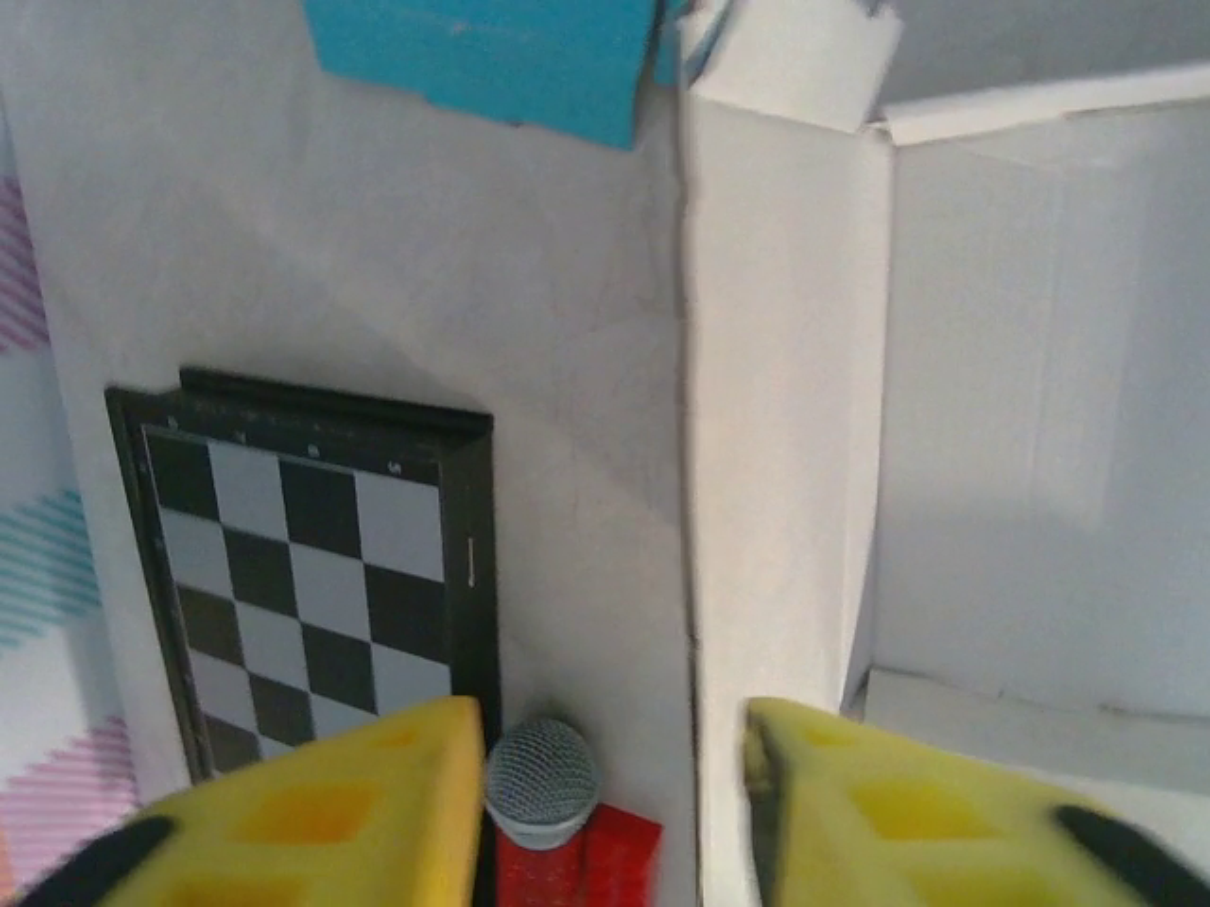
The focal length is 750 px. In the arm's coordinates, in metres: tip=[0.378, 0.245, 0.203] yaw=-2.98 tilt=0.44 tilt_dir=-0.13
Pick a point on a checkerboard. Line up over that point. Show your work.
Checkerboard: at (305, 558)
Spot straight below the gripper: (830, 392)
Error right in the picture ≈ -0.206 m
Error up in the picture ≈ -0.080 m
Picture right, in the arm's axes = (cos(yaw), sin(yaw)) = (cos(-2.98), sin(-2.98)) = (-0.987, -0.161)
Picture up, in the arm's axes = (-sin(yaw), cos(yaw)) = (0.161, -0.987)
Move = error right × picture right + error up × picture up = -0.206 × (-0.987, -0.161) + (-0.080) × (0.161, -0.987) = (0.190, 0.112) m
Goal = tip + move = (0.378, 0.245) + (0.190, 0.112) = (0.568, 0.357) m
Distance to move = √(0.190² + 0.112²) = 0.221 m
Lined up already (within 0.02 m)? 0.221 ≥ 0.02, so no
